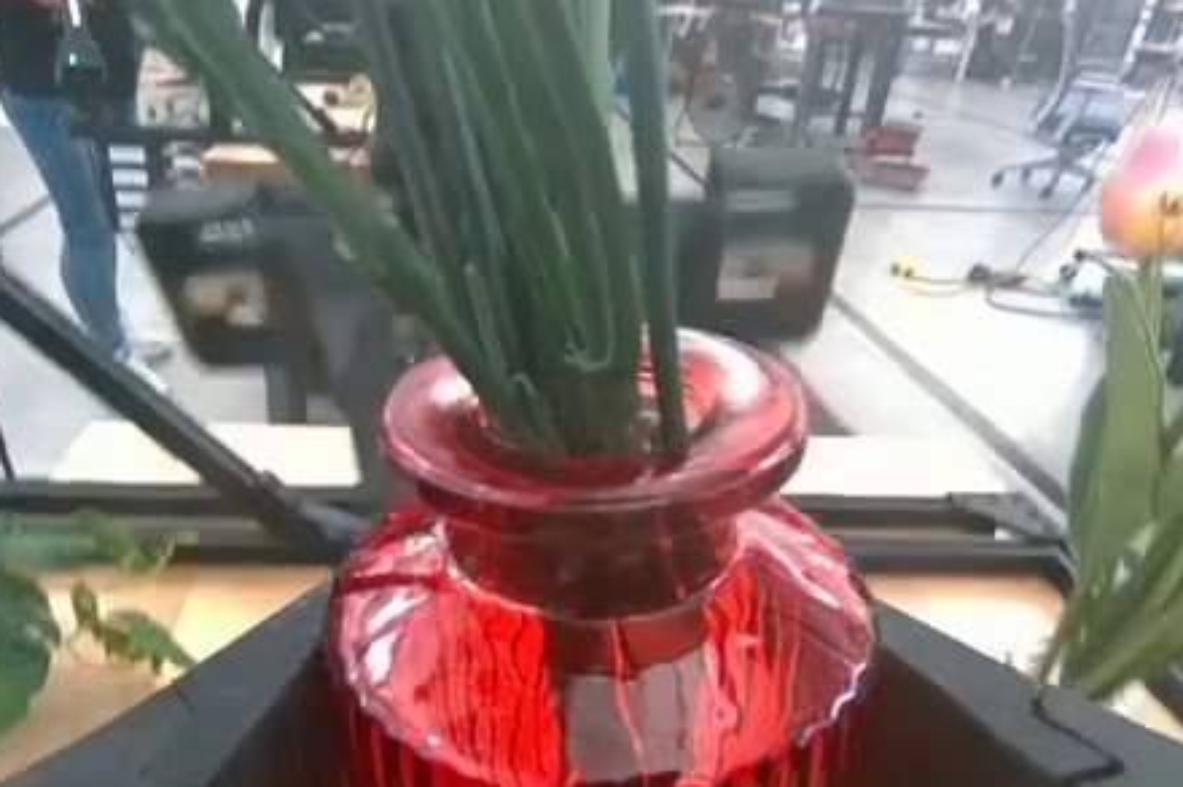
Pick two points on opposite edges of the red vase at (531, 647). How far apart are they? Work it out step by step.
True size ~ 5.0 cm
Edges: (329, 647), (872, 647)
Size in pixels = 872 - 329 = 543 px
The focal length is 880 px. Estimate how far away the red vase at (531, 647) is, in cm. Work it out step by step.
Distance = focal length * true size / size in pixels = 880 * 5.0 / 543 = 8.1 cm
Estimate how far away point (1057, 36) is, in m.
4.189
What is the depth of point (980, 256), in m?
4.024
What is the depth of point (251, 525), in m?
0.568
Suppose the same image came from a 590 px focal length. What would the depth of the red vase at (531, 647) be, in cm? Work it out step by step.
Distance = focal length * true size / size in pixels = 590 * 5.0 / 543 = 5.4 cm
